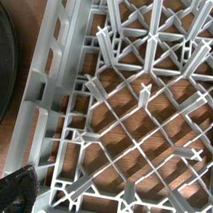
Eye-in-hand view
Question: How far does the rack at <140, 94> sit to either side of the jaws?
Answer: 0.012 meters right

Question: fingertips to the rack at <140, 94>, forward component along the approach axis only?
Answer: 0.102 meters

